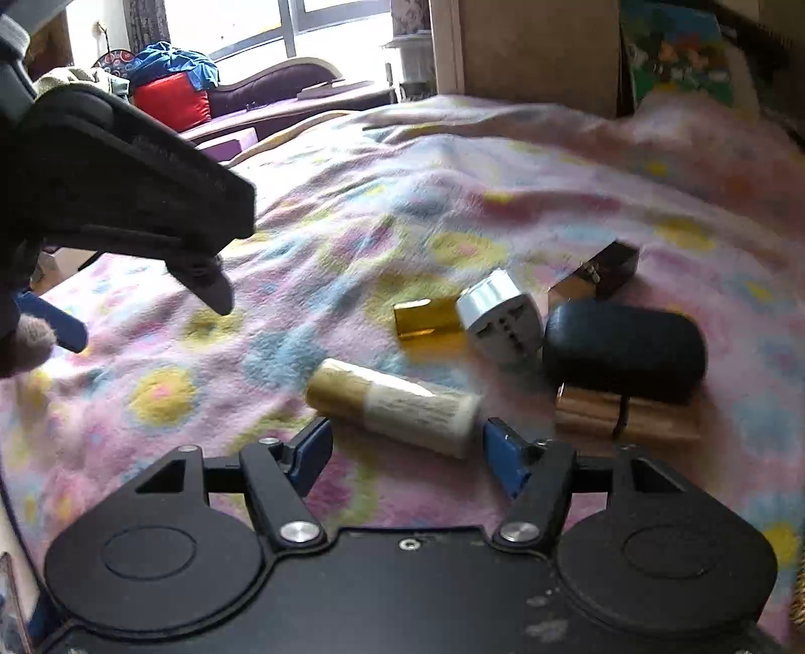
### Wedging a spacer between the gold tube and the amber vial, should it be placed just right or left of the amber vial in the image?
right

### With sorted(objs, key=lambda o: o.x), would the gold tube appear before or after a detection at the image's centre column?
after

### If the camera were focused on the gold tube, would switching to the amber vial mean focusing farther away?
yes

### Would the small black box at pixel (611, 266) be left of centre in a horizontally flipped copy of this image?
yes

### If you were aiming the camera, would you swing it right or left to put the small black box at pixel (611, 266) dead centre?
right

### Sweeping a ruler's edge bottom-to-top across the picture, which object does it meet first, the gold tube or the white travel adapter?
the gold tube

